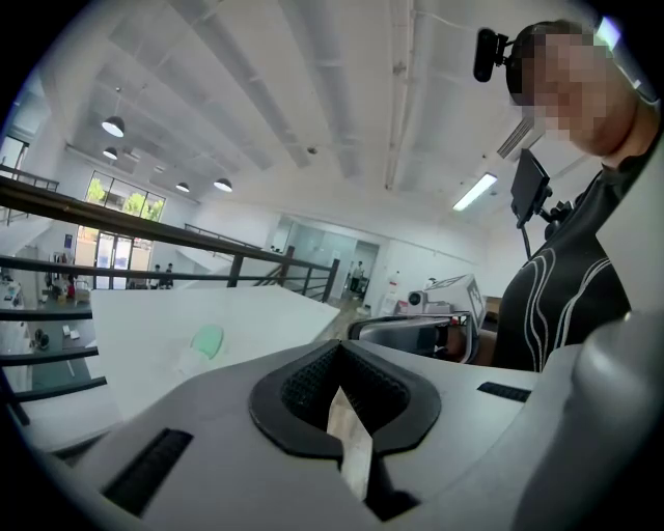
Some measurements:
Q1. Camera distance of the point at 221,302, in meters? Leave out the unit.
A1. 0.67

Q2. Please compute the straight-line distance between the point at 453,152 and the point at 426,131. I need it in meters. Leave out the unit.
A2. 0.69

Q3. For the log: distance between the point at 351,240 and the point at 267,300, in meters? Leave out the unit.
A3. 5.73

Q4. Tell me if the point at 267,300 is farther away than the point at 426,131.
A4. nope

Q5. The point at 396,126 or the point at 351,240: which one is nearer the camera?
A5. point at 396,126

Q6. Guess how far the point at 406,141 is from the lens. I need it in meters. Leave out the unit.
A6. 2.25

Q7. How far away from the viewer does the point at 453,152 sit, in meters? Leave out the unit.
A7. 2.13

